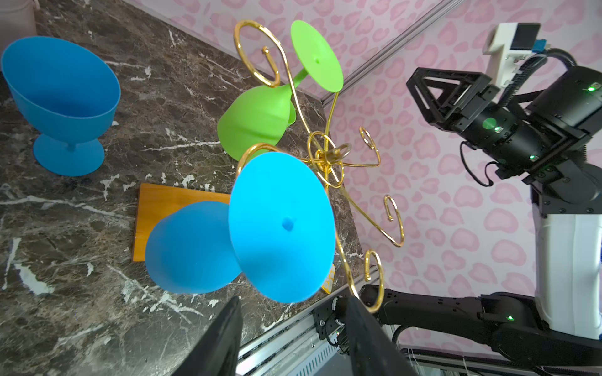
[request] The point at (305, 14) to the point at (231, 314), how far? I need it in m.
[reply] 0.757 m
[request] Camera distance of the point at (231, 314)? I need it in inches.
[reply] 3.1 in
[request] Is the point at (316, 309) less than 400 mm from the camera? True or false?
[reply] false
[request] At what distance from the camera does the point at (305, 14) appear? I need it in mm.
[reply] 622 mm
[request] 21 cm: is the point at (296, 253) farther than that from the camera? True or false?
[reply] false
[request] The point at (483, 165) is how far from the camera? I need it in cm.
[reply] 63.7 cm
